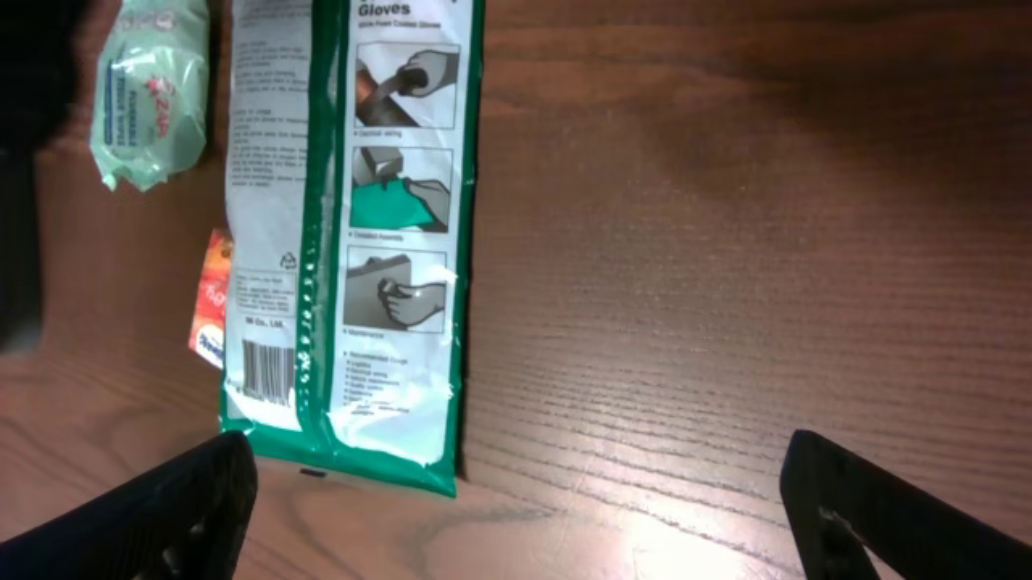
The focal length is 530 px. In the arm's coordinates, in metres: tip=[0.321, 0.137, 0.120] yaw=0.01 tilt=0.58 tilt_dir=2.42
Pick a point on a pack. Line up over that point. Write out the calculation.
Pack: pixel (357, 71)
Going straight down, the gripper lands at: (654, 359)
Error right in the image ≈ -0.135 m
Error up in the image ≈ 0.128 m
Image right, in the arm's axes = (cos(yaw), sin(yaw)) = (cos(0.01), sin(0.01)) = (1.000, 0.010)
Image up, in the arm's axes = (-sin(yaw), cos(yaw)) = (-0.010, 1.000)
Move = error right × image right + error up × image up = -0.135 × (1.000, 0.010) + 0.128 × (-0.010, 1.000) = (-0.136, 0.127) m
Target = tip + move = (0.321, 0.137) + (-0.136, 0.127) = (0.185, 0.264) m
Length of the move = √((-0.136)² + 0.127²) = 0.186 m
Already lined up (within 0.02 m)? 0.186 ≥ 0.02, so no
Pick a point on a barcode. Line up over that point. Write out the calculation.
Barcode: pixel (266, 360)
Going straight down, the gripper lands at: (654, 359)
Error right in the image ≈ -0.188 m
Error up in the image ≈ -0.011 m
Image right, in the arm's axes = (cos(yaw), sin(yaw)) = (cos(0.01), sin(0.01)) = (1.000, 0.010)
Image up, in the arm's axes = (-sin(yaw), cos(yaw)) = (-0.010, 1.000)
Move = error right × image right + error up × image up = -0.188 × (1.000, 0.010) + (-0.011) × (-0.010, 1.000) = (-0.188, -0.013) m
Target = tip + move = (0.321, 0.137) + (-0.188, -0.013) = (0.133, 0.124) m
Length of the move = √((-0.188)² + (-0.013)²) = 0.188 m
Already lined up (within 0.02 m)? 0.188 ≥ 0.02, so no
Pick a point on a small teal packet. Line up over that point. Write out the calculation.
Small teal packet: pixel (152, 65)
Going straight down, the gripper lands at: (654, 359)
Error right in the image ≈ -0.284 m
Error up in the image ≈ 0.154 m
Image right, in the arm's axes = (cos(yaw), sin(yaw)) = (cos(0.01), sin(0.01)) = (1.000, 0.010)
Image up, in the arm's axes = (-sin(yaw), cos(yaw)) = (-0.010, 1.000)
Move = error right × image right + error up × image up = -0.284 × (1.000, 0.010) + 0.154 × (-0.010, 1.000) = (-0.286, 0.151) m
Target = tip + move = (0.321, 0.137) + (-0.286, 0.151) = (0.035, 0.288) m
Length of the move = √((-0.286)² + 0.151²) = 0.323 m
Already lined up (within 0.02 m)? 0.323 ≥ 0.02, so no
